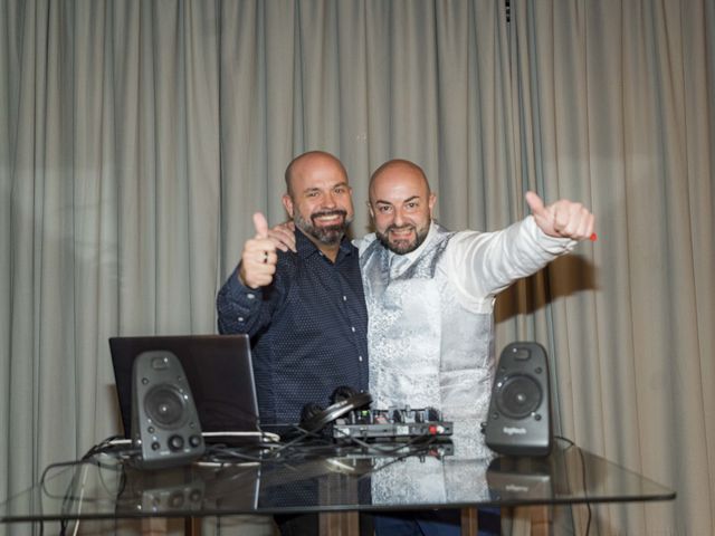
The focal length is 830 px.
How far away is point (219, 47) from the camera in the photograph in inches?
130

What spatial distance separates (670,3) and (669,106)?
0.44 meters

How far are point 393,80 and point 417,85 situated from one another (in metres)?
0.10

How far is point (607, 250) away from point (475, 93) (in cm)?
83

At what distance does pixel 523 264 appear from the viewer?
7.64 feet

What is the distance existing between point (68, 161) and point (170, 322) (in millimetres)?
747

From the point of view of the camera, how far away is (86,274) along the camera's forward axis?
319 centimetres

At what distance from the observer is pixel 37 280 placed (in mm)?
3201

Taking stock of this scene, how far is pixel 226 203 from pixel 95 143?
548 mm

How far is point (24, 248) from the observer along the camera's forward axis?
3191 mm

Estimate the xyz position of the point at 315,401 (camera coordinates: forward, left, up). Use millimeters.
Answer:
(2521, 127, -405)

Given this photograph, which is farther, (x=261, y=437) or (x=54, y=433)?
(x=54, y=433)

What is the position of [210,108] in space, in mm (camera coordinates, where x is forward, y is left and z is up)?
(3244, 574, 622)

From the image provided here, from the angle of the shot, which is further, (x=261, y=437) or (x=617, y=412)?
(x=617, y=412)

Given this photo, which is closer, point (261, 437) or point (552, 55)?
point (261, 437)

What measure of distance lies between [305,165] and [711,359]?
73.9 inches

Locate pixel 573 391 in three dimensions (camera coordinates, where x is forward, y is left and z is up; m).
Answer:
(3.31, -0.86, -0.49)

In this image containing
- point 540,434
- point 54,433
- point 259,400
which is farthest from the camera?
point 54,433

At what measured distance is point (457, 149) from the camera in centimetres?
329

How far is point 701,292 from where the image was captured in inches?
134

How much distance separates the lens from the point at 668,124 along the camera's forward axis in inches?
133

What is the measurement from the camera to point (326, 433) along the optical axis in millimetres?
1863

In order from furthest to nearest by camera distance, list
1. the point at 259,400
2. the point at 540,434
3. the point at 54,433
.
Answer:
the point at 54,433, the point at 259,400, the point at 540,434
